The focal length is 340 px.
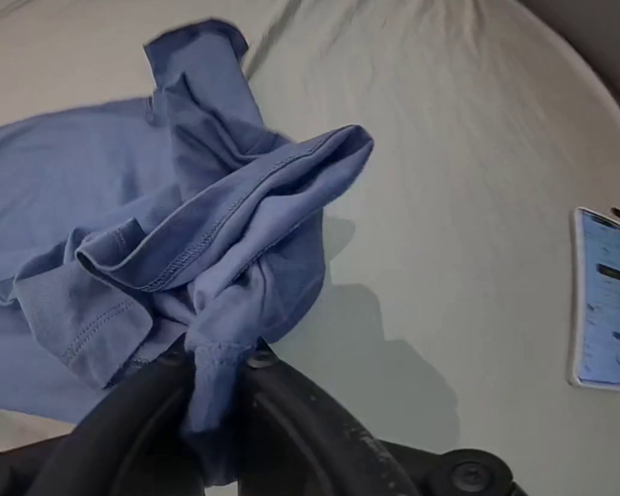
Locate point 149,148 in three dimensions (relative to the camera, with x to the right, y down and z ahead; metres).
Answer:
(-0.148, -0.091, 0.283)

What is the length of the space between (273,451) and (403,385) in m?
0.175

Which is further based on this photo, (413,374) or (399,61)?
(399,61)

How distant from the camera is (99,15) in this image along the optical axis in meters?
0.455

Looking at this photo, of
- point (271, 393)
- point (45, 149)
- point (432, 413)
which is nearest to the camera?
point (271, 393)

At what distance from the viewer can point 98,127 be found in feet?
0.972

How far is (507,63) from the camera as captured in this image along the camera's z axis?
0.387 m

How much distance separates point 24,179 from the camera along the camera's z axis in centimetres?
26.5

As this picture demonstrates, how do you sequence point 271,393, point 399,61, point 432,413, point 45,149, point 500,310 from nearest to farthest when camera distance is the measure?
point 271,393, point 432,413, point 500,310, point 45,149, point 399,61

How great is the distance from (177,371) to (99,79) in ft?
1.472

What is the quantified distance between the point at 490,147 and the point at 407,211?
130 mm

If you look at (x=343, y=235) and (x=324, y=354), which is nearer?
(x=324, y=354)

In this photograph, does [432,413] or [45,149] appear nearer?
[432,413]

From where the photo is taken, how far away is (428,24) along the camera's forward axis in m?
0.422

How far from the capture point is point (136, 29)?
1.371 feet

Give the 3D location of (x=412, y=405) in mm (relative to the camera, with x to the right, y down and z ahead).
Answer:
(74, 108, 219)

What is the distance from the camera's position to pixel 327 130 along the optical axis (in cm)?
31.9

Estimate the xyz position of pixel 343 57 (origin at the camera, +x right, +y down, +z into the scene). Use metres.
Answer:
(0.050, -0.227, 0.373)

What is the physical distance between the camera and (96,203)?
25.4 centimetres

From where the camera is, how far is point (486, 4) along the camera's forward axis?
47.4 centimetres

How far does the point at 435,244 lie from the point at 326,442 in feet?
0.760

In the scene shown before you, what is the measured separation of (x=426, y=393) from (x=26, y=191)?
39.9 cm

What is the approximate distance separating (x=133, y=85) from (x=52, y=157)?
0.142 meters
